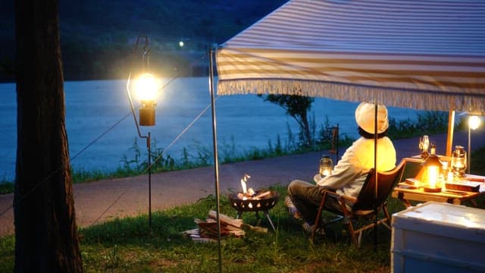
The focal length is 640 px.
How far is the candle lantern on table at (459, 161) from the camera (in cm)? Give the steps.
Edges: (460, 145), (458, 177)
True size ~ 31.4 cm
Size in the image = sqrt((460 - 458)**2 + (177 - 145)**2) = 32 px
Depth = focal length * true size / size in the image = 640 * 31.4 / 32 = 628.0 cm
